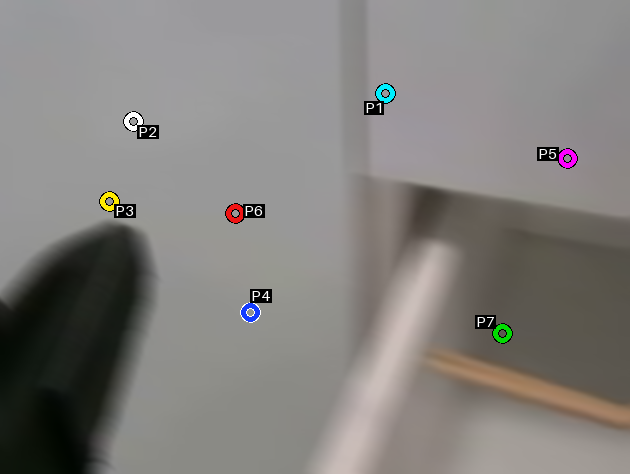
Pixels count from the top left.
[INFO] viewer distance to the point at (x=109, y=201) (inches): 21.5
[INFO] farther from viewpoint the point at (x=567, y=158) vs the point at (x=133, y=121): point at (x=133, y=121)
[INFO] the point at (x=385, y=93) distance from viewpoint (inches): 18.0
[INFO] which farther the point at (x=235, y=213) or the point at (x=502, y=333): point at (x=502, y=333)
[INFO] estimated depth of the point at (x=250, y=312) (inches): 21.8
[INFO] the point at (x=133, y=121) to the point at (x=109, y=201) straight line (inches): 2.1
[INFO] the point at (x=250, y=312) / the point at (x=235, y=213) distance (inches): 2.4
